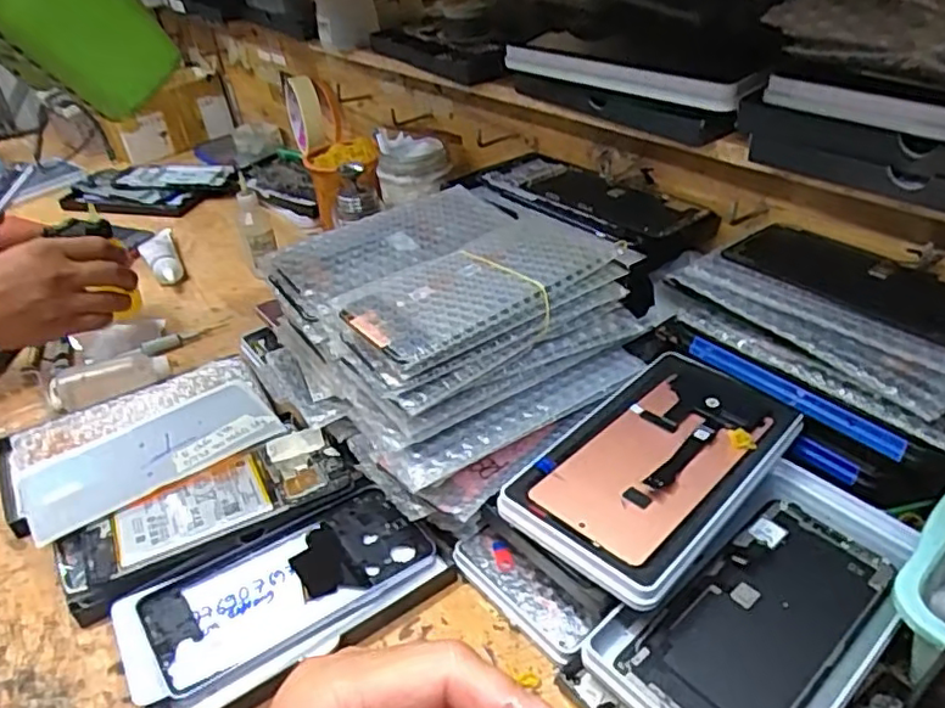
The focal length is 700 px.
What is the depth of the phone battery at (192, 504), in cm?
45.5
